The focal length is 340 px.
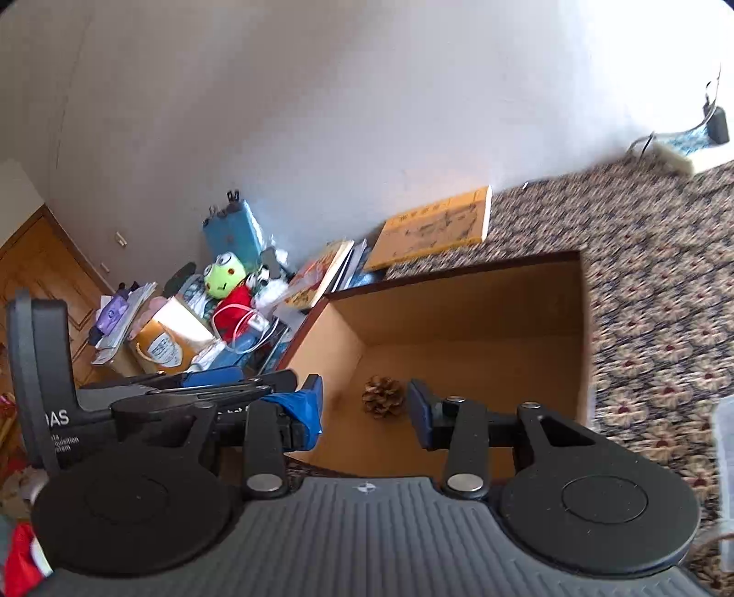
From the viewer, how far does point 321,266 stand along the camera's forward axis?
0.752m

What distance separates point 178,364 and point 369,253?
580mm

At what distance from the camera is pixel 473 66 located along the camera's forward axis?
1.573ft

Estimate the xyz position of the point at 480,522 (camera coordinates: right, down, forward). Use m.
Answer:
(0.018, 0.036, 0.045)

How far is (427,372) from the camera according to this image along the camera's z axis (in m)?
0.395

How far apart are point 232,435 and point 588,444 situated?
8.9 centimetres

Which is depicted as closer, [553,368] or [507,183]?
[553,368]

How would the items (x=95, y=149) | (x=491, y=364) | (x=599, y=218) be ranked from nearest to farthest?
(x=491, y=364)
(x=599, y=218)
(x=95, y=149)

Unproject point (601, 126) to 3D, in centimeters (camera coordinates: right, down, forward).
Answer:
(41.6, -30.8, 44.8)

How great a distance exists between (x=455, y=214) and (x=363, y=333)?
1.036 ft

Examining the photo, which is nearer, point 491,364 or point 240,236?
point 491,364

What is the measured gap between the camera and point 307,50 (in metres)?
0.554

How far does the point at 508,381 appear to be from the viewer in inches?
12.67

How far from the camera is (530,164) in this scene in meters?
0.565

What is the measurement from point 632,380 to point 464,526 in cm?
30.0

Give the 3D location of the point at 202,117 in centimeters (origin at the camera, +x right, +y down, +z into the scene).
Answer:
(-44.4, -48.7, 74.6)

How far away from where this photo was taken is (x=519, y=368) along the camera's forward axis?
32.5cm

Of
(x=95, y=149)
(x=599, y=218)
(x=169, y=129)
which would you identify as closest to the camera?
(x=599, y=218)

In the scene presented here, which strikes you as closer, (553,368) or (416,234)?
(553,368)

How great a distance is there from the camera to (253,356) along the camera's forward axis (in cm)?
69.6

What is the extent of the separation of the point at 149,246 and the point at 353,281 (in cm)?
109.9

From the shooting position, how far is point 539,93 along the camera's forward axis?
1.520 feet

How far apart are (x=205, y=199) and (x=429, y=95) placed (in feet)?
2.426
